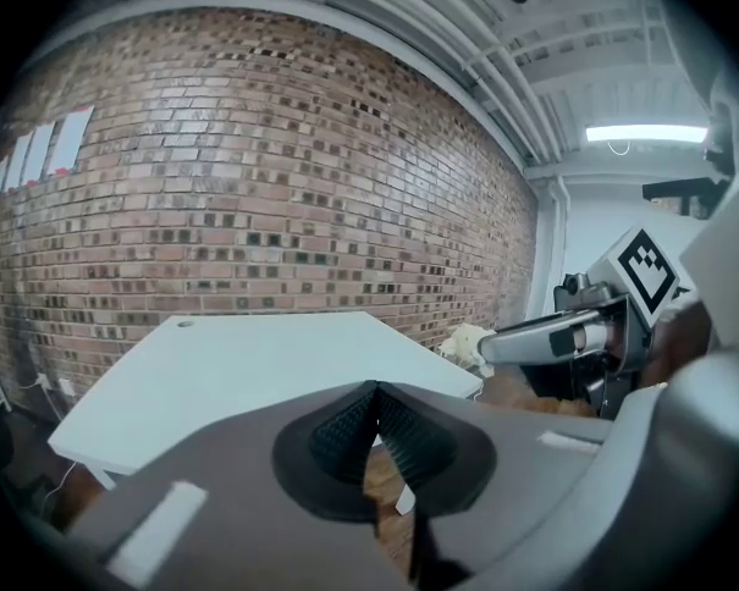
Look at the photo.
quick q: the spot at <461, 193> farther from cam than the table at <254, 364>?
=> Yes
From where the camera stands, is the spot at <522, 217> or the tissue at <469, 344> closer?
=> tissue at <469, 344>
Is the distance from the camera to the spot at <501, 247> greater than the distance to the spot at <456, 403>?
=> Yes
